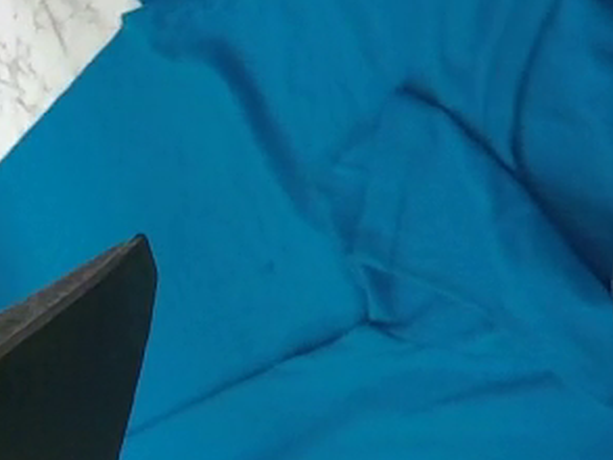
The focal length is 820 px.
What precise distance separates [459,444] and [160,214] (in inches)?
8.89

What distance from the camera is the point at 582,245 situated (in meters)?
0.33

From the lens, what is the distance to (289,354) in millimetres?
454

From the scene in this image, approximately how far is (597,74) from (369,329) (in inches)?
6.77

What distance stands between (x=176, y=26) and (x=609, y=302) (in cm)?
27.9

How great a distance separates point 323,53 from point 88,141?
20.7 cm

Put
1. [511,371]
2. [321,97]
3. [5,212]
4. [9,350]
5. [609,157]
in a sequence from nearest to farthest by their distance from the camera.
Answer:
[9,350] < [609,157] < [511,371] < [321,97] < [5,212]

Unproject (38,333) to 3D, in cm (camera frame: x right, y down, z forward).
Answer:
(-3.3, 1.3, 10.7)

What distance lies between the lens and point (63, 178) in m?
0.57

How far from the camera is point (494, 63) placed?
335 millimetres

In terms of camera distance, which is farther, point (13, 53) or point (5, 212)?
point (5, 212)

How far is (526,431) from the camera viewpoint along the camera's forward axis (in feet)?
1.20

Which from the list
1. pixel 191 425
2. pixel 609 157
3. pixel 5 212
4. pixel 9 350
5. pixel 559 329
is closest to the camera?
pixel 9 350

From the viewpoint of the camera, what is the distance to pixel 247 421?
0.49m

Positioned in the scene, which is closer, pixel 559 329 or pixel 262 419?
pixel 559 329

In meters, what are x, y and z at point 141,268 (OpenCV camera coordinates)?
(-0.028, 0.006, 0.148)

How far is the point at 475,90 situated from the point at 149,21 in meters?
0.22

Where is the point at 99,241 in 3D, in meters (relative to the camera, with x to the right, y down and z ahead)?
(-0.134, 0.006, 0.553)

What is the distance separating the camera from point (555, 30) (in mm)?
313

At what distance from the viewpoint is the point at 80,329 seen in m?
0.12

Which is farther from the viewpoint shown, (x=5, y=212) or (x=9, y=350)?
(x=5, y=212)

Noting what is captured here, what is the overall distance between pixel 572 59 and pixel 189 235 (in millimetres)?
259

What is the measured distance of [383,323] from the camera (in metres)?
0.40
